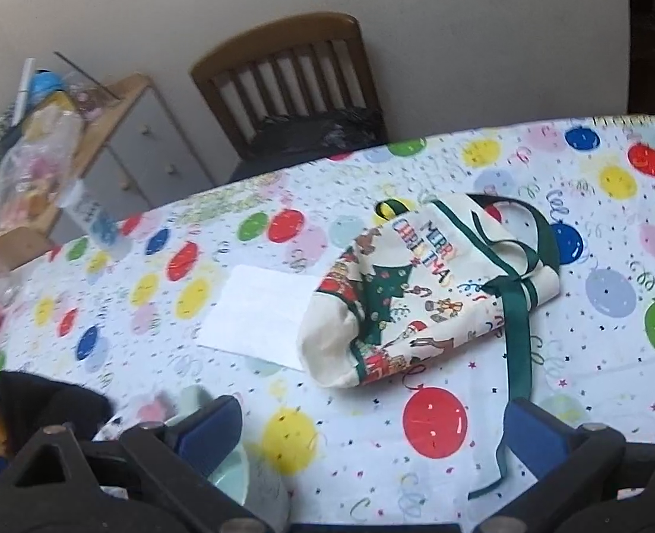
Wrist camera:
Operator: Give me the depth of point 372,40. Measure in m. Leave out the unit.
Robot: 1.007
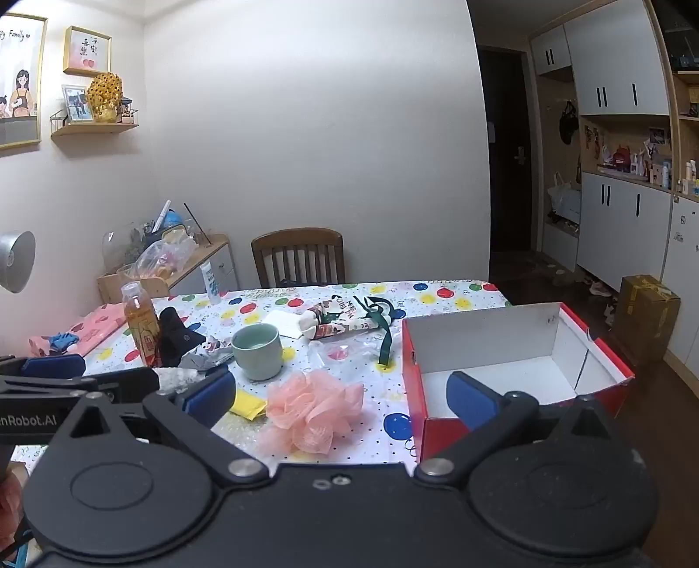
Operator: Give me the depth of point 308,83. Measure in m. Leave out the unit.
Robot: 1.232
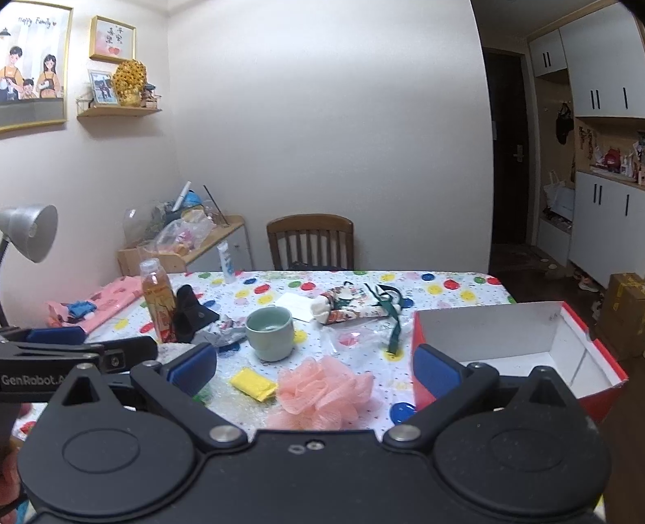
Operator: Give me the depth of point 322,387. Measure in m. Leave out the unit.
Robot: 0.365
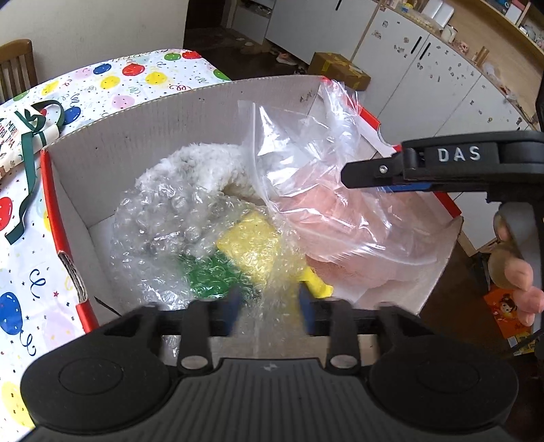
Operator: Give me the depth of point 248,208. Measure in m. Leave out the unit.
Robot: 0.193
